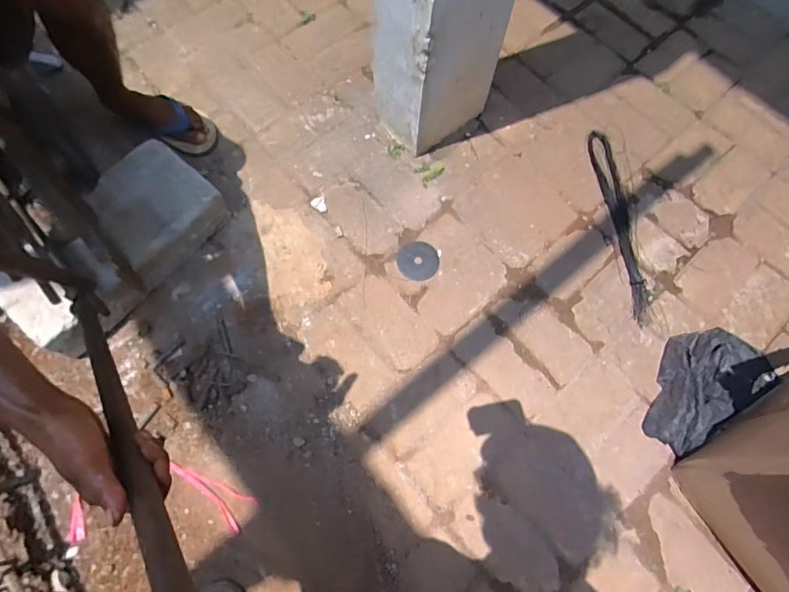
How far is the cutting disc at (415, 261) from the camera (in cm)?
94.7
